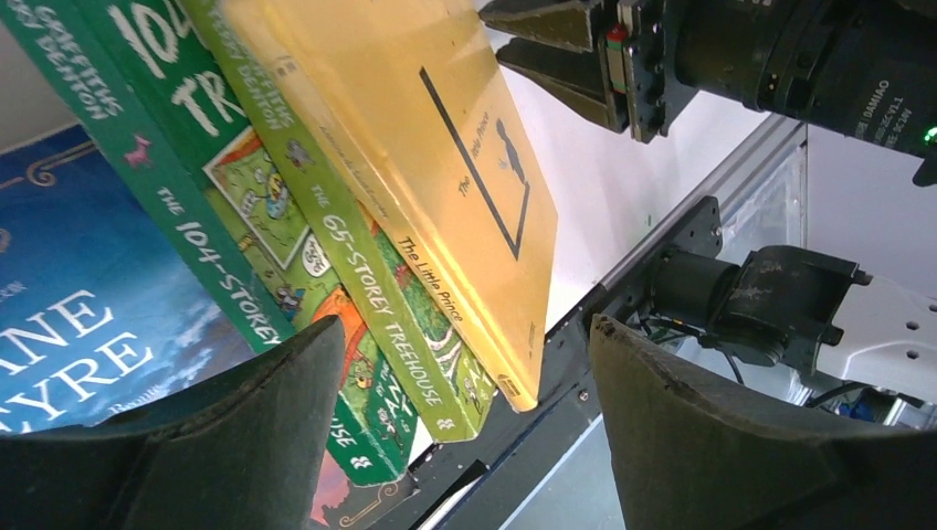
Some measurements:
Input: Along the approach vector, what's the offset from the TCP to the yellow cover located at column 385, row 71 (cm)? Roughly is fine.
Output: approximately 7cm
